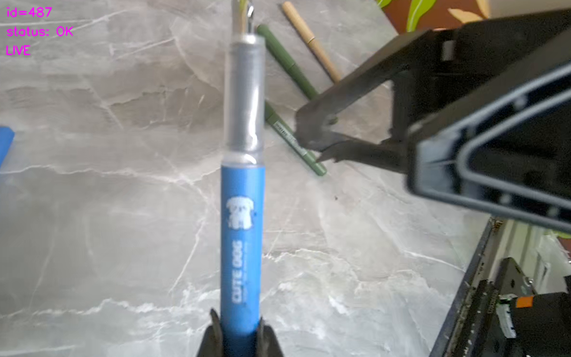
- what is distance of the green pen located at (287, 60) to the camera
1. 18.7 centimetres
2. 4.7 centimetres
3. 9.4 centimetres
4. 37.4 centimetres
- 4. 37.4 centimetres
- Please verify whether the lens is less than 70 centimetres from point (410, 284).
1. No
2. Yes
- 2. Yes
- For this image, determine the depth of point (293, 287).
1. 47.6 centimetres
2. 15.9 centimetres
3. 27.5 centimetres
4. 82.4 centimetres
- 3. 27.5 centimetres
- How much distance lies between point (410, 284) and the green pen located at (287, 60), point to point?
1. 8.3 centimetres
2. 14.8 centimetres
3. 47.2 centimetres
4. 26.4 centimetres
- 4. 26.4 centimetres
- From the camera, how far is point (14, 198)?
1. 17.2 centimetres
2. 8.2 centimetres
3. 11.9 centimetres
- 1. 17.2 centimetres
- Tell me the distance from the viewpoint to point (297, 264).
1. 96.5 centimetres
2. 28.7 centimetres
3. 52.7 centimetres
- 2. 28.7 centimetres
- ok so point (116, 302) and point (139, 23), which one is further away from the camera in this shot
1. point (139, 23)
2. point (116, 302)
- 1. point (139, 23)
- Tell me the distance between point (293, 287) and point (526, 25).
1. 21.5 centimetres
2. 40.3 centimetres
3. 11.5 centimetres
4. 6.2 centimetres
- 1. 21.5 centimetres
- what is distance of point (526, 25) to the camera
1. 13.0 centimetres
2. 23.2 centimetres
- 1. 13.0 centimetres
